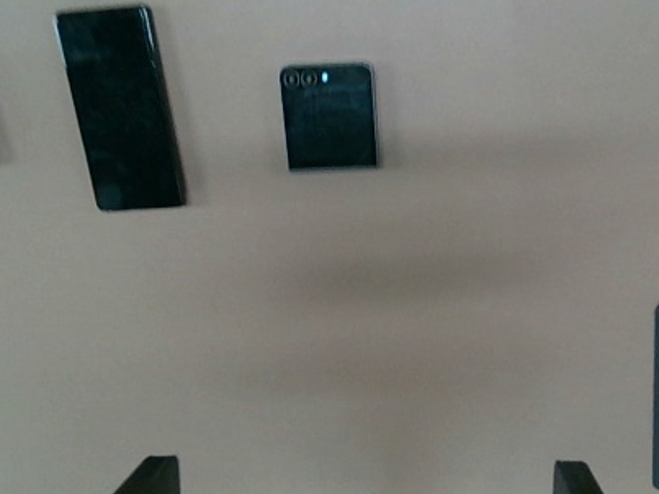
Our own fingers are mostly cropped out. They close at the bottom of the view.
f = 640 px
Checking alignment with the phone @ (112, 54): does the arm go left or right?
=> left
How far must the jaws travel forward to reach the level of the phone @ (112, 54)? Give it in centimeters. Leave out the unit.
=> 33
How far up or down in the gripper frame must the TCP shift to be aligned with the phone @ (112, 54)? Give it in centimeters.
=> up: 17
